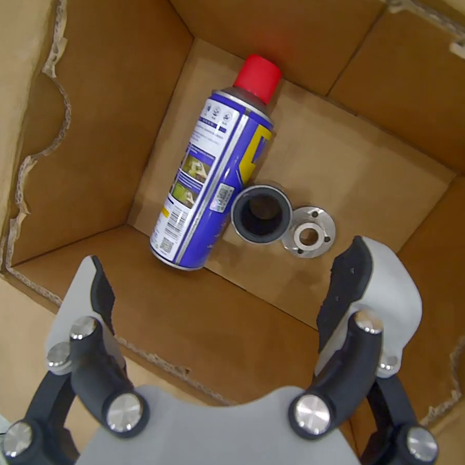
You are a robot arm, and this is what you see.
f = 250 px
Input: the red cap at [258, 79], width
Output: ~3.2 centimetres.
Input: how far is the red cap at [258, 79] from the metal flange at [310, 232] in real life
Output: ~15.3 centimetres.
